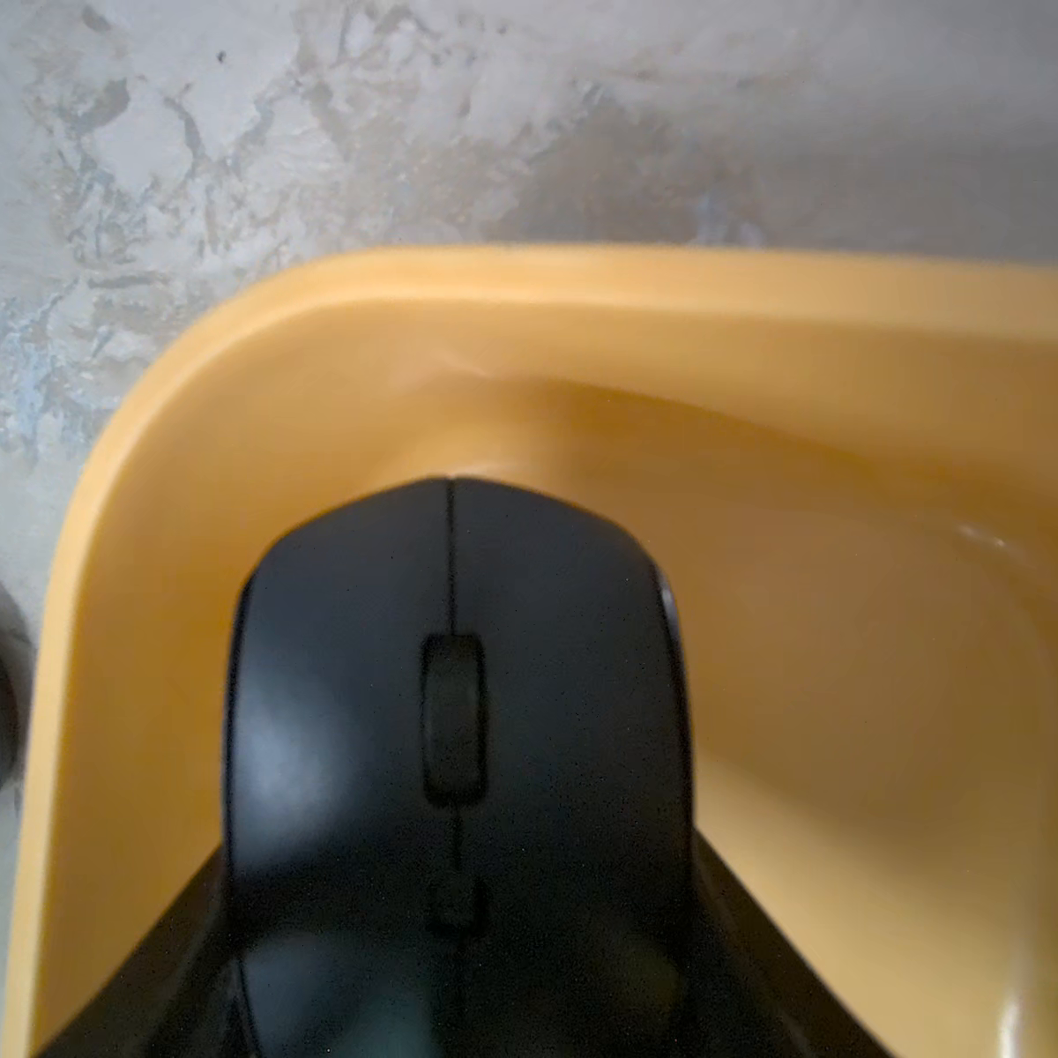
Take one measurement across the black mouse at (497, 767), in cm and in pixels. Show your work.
Physical span ~ 5.4 cm
Edge pixels: (225, 769), (690, 766)
Span in the image = sqrt((690 - 225)**2 + (769 - 766)**2) = 465 px
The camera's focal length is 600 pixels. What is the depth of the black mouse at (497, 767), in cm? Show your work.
Depth = focal length * physical span / span in the image = 600 * 5.4 / 465 = 7.0 cm
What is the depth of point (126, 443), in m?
0.078
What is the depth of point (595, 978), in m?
0.067
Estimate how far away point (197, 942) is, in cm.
7.0
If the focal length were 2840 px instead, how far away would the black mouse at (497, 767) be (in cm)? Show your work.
Depth = focal length * physical span / span in the image = 2840 * 5.4 / 465 = 33.0 cm
